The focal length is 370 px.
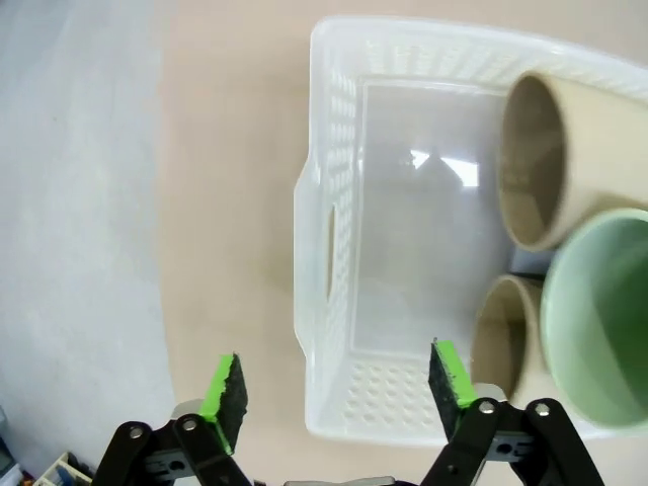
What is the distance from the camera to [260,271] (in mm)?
257

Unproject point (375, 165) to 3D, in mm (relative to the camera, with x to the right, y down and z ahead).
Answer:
(32, -50, 220)

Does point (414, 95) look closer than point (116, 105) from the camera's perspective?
Yes

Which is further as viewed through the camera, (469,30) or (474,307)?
(474,307)

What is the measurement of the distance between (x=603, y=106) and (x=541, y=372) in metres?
0.123

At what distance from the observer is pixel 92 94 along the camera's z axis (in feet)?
2.770

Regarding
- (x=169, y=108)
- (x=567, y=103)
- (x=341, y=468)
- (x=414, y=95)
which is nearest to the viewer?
(x=567, y=103)

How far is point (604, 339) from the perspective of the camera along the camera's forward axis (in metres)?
0.139

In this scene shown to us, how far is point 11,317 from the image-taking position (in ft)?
4.361

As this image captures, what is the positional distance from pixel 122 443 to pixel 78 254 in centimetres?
119.8

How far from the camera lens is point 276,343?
0.272m

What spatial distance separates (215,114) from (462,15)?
0.566ft

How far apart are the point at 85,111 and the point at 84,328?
0.772m

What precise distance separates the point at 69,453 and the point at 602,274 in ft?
9.670

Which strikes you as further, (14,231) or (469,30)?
(14,231)

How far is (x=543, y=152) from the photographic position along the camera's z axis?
18.1 cm

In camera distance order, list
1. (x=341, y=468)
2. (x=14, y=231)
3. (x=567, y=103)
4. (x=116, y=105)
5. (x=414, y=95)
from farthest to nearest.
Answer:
(x=14, y=231)
(x=116, y=105)
(x=341, y=468)
(x=414, y=95)
(x=567, y=103)

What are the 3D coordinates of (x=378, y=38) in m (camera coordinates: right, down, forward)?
(0.025, -0.094, 0.146)

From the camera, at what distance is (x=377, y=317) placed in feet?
0.820

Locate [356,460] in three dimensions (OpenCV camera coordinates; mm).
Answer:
(31, 196, 297)

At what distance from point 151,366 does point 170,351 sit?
0.908 meters

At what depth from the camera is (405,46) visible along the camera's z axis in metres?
0.153

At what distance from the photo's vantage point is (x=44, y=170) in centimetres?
95.8
